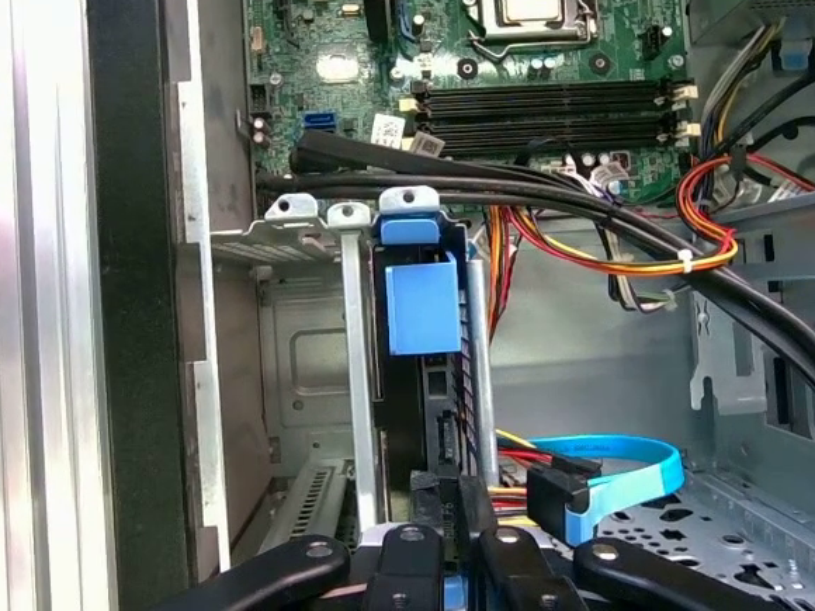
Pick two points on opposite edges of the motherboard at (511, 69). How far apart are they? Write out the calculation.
Actual size ≈ 24.4 cm
Opposite edges: (248, 69), (686, 69)
Size in pixels = 686 - 248 = 438 px
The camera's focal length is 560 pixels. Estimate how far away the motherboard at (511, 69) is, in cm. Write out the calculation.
Depth = focal length × actual size / size in pixels = 560 × 24.4 / 438 = 31.2 cm
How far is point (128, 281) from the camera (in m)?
0.141
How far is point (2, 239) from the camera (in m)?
0.309
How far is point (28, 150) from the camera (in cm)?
31.3
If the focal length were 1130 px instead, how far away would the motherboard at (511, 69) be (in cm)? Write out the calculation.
Depth = focal length × actual size / size in pixels = 1130 × 24.4 / 438 = 62.9 cm
